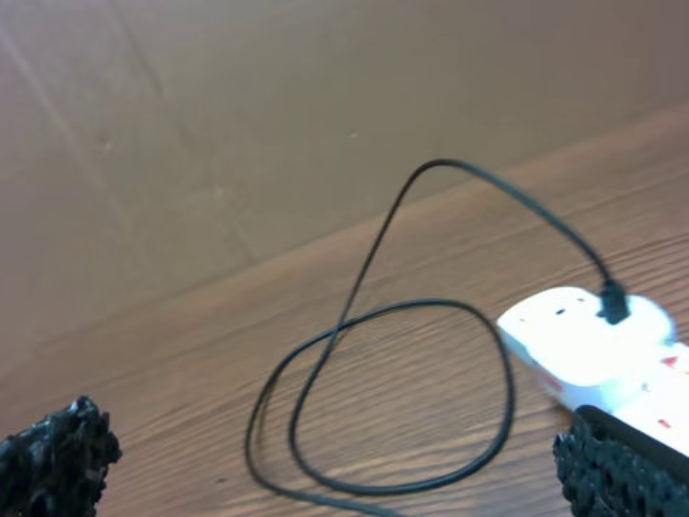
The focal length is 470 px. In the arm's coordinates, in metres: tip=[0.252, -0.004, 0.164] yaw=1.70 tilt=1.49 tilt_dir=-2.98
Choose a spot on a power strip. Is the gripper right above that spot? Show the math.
Power strip: pixel (620, 368)
Going straight down, the gripper lands: below the picture
Gap right in the picture ≈ 0.096 m
Gap up in the picture ≈ 0.109 m
Picture right, in the arm's axes = (cos(yaw), sin(yaw)) = (cos(1.70), sin(1.70)) = (-0.129, 0.992)
Picture up, in the arm's axes = (-sin(yaw), cos(yaw)) = (-0.992, -0.129)
Move = gap right * picture right + gap up * picture up = 0.096 * (-0.129, 0.992) + 0.109 * (-0.992, -0.129) = (-0.121, 0.081) m
Target = tip + move = (0.252, -0.004) + (-0.121, 0.081) = (0.131, 0.077) m
Length of the move = sqrt((-0.121)^2 + 0.081^2) = 0.146 m
Lined up (within 0.02 m)? 0.146 >= 0.02, so no
